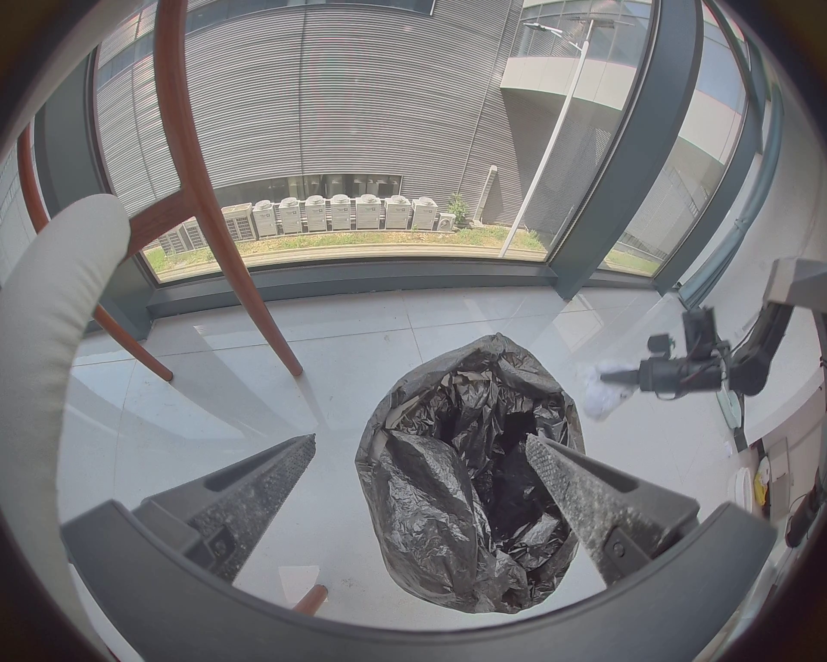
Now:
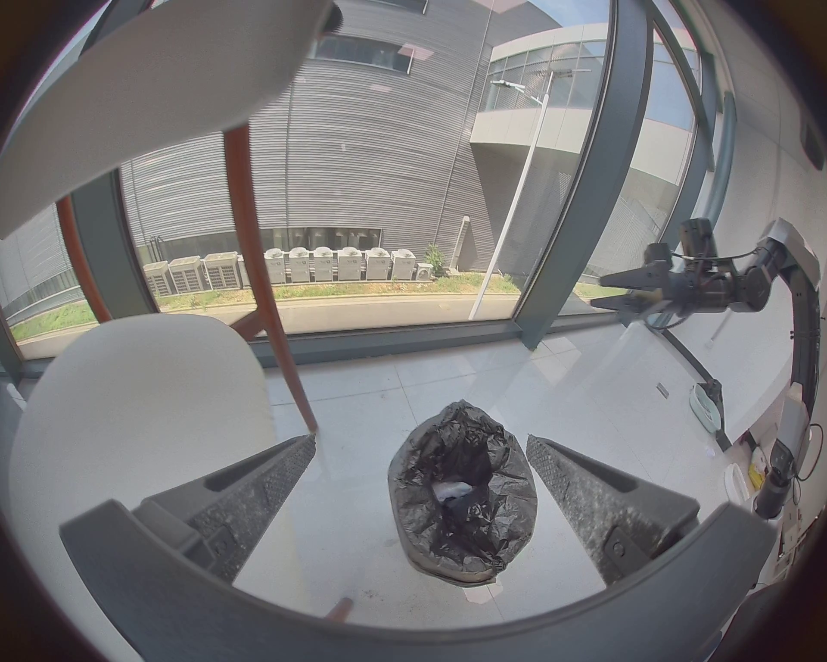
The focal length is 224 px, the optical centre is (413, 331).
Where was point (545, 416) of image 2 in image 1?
[578, 379]
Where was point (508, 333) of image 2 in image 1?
[541, 278]
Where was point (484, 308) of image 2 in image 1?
[515, 245]
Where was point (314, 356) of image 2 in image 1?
[306, 288]
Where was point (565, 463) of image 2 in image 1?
on the gripper
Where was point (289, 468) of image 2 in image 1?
on the gripper
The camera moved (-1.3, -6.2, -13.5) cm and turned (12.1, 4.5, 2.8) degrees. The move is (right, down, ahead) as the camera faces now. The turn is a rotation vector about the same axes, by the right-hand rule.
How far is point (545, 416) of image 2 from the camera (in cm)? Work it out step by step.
Match in image 1: (578, 379)
Lens distortion: too large to triangulate
Estimated depth ≈ 70.9 cm
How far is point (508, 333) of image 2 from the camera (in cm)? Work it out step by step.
Match in image 1: (541, 278)
Lens distortion: too large to triangulate
Estimated depth ≈ 98.5 cm
